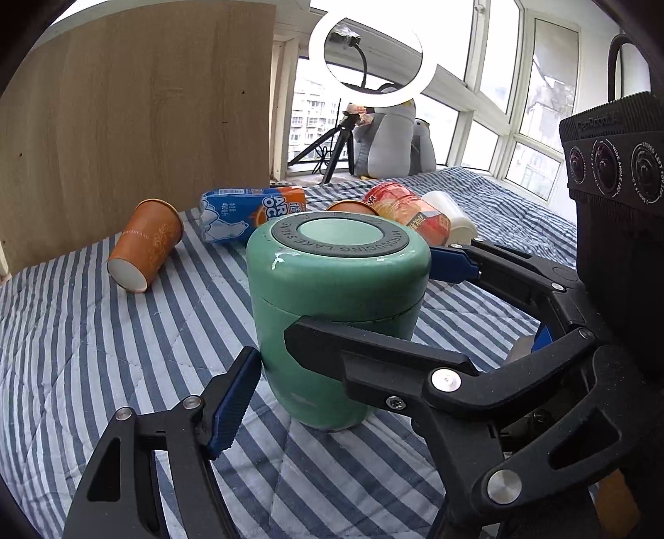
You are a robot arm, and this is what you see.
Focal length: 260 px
How far away does the spot at (391, 125) sit from the point where this was shot in m? Answer: 0.560 m
Please determine whether the spot at (230, 222) is closer to the camera than the spot at (266, 338). Answer: no
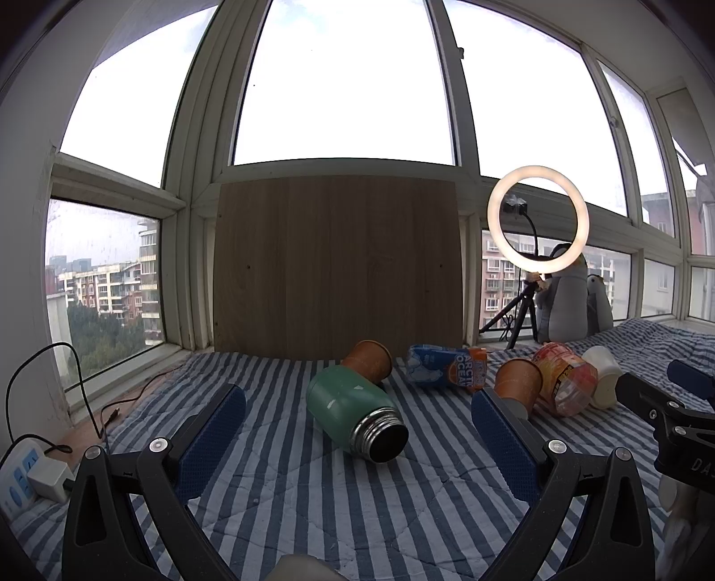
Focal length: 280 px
How far away does the spot at (505, 318) sit from the point where this was shot in m? Answer: 0.639 m
Please determine whether the spot at (206, 355) is closer to the camera than the spot at (362, 73). Answer: yes
